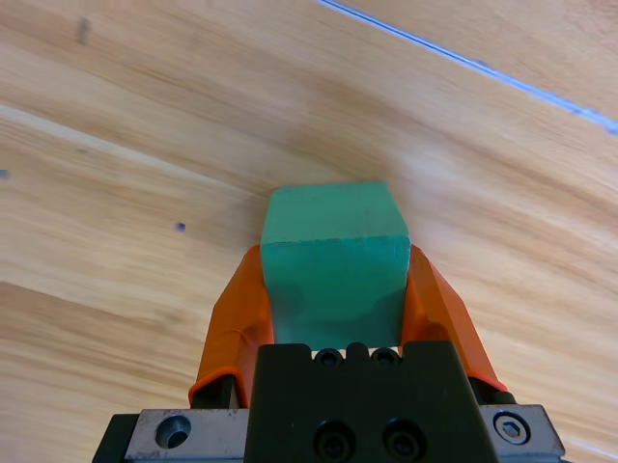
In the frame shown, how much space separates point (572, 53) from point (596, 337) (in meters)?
0.122

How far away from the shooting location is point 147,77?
0.122 meters

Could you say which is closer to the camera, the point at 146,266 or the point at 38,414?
the point at 146,266

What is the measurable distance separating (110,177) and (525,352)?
0.621 ft

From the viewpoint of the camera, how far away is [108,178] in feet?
0.453

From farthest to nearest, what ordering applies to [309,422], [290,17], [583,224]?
[583,224], [290,17], [309,422]

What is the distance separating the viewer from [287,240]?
0.347 feet

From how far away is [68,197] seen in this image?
5.59 inches

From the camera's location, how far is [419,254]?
0.413ft

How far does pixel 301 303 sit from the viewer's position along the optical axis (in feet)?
0.379

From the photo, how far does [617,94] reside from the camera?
0.119 m

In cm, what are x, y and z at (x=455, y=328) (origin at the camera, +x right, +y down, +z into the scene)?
(3.7, 2.4, 9.6)

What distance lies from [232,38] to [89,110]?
0.055 m

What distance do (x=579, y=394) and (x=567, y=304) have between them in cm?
5.9

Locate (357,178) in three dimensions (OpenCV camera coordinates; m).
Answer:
(0.018, -0.020, 0.135)

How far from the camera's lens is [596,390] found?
0.593ft

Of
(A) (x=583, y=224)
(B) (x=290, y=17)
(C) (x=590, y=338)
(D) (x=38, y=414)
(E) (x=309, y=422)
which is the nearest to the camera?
(E) (x=309, y=422)

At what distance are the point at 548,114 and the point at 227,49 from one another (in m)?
0.105

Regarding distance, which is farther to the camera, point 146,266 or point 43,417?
point 43,417

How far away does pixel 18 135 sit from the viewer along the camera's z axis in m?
0.132

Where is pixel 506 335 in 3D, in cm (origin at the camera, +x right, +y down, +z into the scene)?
(8.8, 4.5, 16.7)

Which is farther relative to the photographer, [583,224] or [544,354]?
[544,354]

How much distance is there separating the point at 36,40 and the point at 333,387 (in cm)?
13.5
